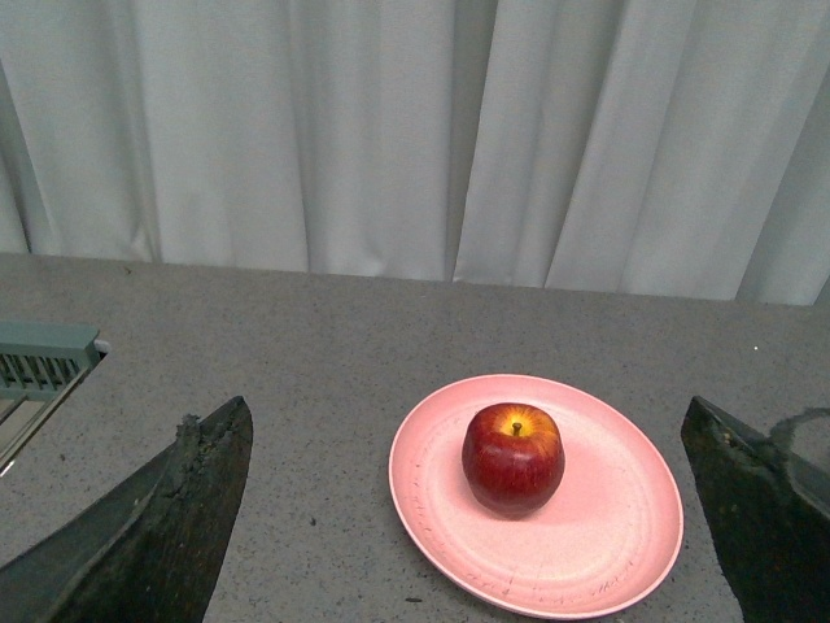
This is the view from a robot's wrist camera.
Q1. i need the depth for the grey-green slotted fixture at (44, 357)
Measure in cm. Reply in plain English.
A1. From the lens, the grey-green slotted fixture at (44, 357) is about 56.0 centimetres away.

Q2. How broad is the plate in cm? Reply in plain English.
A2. Edge to edge, the plate spans 22.0 centimetres.

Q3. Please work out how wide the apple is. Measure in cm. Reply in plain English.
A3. In reality, the apple is 7.4 centimetres wide.

